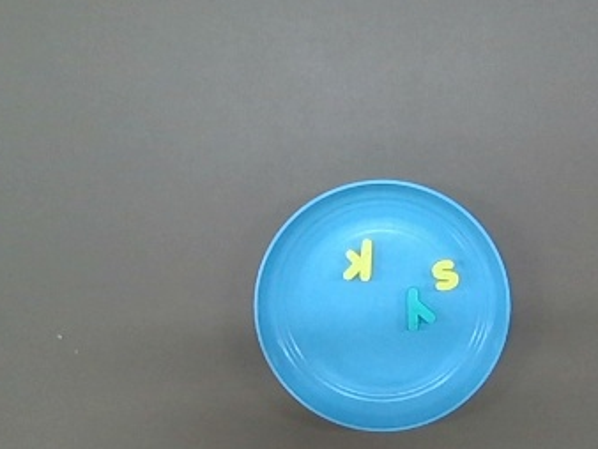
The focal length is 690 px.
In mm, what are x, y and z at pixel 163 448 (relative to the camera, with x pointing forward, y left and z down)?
(571, 110, 184)

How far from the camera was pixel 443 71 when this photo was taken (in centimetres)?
53.2

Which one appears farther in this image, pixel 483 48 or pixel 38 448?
pixel 38 448

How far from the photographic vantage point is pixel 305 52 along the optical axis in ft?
1.78

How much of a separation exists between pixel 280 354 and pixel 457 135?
221 mm

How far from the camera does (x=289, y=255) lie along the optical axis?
1.767 feet

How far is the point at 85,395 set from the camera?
57.5cm

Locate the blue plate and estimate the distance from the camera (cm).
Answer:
(352,347), 54.5 cm

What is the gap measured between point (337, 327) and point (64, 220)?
0.23 metres

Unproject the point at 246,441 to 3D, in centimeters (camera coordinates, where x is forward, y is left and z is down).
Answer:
(56.4, 4.2, 17.8)

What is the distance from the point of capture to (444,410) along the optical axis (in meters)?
0.52

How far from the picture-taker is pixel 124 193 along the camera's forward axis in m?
0.56

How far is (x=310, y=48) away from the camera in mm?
541

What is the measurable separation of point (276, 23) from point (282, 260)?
184 millimetres

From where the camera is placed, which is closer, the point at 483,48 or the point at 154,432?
the point at 483,48

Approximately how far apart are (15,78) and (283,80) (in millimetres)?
210

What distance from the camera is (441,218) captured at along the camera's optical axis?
52.5 centimetres
